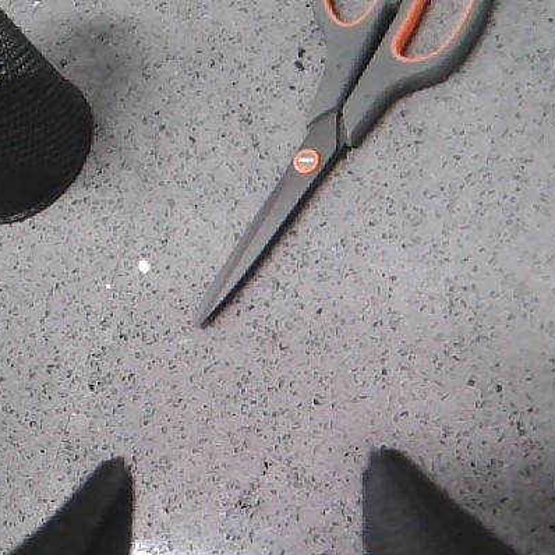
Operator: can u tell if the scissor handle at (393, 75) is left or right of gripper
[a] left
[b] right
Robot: b
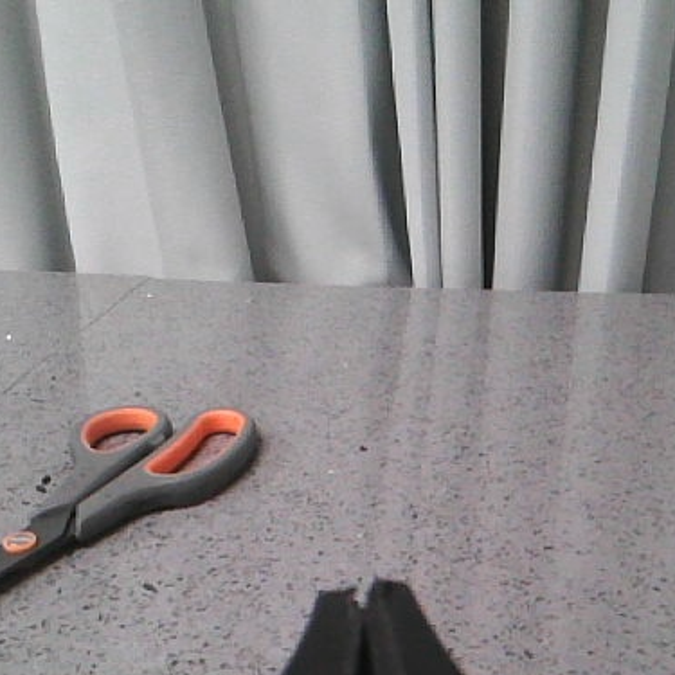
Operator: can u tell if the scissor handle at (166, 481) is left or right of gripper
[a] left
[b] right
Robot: a
